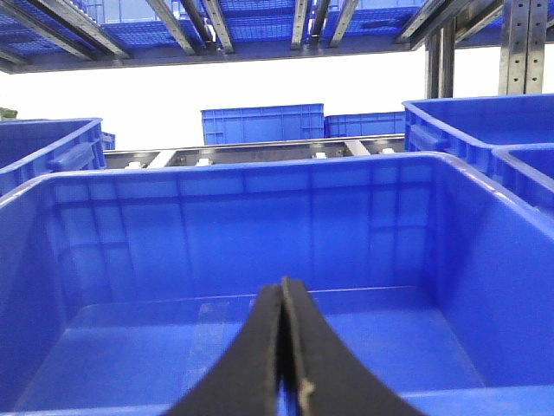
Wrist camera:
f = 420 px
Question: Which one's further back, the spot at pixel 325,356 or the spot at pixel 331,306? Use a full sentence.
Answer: Of the two, the spot at pixel 325,356 and the spot at pixel 331,306, the farther is the spot at pixel 331,306.

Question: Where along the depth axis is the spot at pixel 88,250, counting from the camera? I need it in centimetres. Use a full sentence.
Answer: Along the camera's viewing axis, the spot at pixel 88,250 is 45.8 centimetres out.

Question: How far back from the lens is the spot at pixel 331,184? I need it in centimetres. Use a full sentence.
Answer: The spot at pixel 331,184 has a depth from the camera of 43.8 centimetres.

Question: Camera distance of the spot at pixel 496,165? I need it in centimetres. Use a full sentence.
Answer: In this image, the depth of the spot at pixel 496,165 is roughly 42.3 centimetres.

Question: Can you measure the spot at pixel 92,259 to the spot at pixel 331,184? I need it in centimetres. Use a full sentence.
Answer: The distance of the spot at pixel 92,259 from the spot at pixel 331,184 is about 27.0 centimetres.

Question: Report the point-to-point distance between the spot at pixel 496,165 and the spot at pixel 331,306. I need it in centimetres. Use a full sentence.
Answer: In the real scene, the spot at pixel 496,165 and the spot at pixel 331,306 are separated by 22.1 centimetres, point to point.

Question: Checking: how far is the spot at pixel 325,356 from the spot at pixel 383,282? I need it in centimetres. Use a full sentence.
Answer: Measured point to point, the spot at pixel 325,356 and the spot at pixel 383,282 are 42.2 centimetres apart.

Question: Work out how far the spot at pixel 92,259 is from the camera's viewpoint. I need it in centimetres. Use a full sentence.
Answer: The distance between the lens and the spot at pixel 92,259 is 46.2 centimetres.

